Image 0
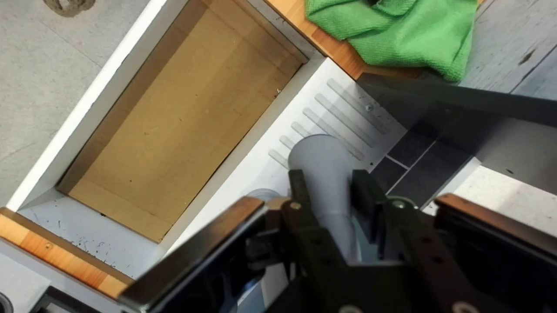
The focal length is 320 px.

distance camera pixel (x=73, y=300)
Roughly 32.2 cm from the viewpoint.
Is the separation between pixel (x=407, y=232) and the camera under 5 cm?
no
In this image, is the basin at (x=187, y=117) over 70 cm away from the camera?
no
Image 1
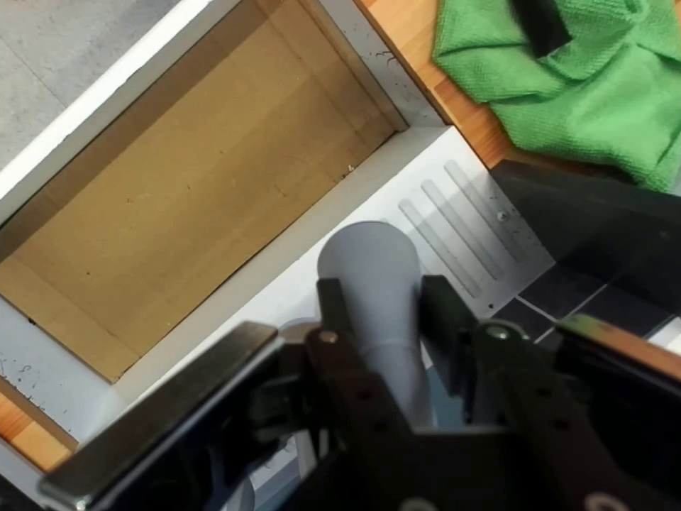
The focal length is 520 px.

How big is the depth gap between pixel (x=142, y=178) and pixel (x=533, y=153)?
Estimated 5.2 cm.
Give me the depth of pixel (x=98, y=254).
37.9 cm or so.
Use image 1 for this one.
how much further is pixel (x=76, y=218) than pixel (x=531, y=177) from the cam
8.2 cm, approximately.
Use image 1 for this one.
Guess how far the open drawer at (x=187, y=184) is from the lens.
The depth is 38.4 cm.
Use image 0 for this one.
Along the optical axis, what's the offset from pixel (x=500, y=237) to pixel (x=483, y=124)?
The gap is 6.6 cm.
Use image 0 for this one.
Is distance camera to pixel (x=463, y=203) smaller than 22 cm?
yes
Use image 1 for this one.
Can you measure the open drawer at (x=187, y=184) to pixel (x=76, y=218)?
Around 8.5 cm.
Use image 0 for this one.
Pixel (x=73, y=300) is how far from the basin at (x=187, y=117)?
Roughly 22.7 cm.
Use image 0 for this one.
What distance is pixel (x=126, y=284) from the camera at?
Pixel (x=126, y=284) sits about 34.1 cm away.
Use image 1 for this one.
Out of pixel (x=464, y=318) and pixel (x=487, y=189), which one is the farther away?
pixel (x=487, y=189)
